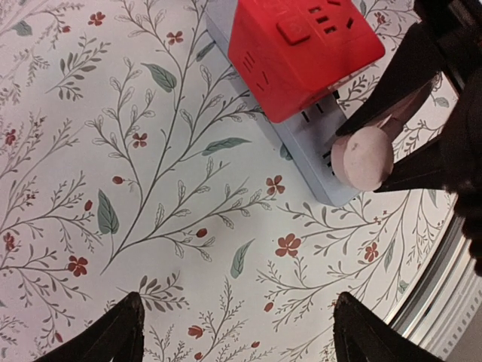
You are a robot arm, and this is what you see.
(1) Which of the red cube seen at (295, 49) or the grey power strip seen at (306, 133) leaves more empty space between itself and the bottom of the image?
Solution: the red cube
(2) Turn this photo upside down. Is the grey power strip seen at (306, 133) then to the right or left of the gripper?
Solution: left
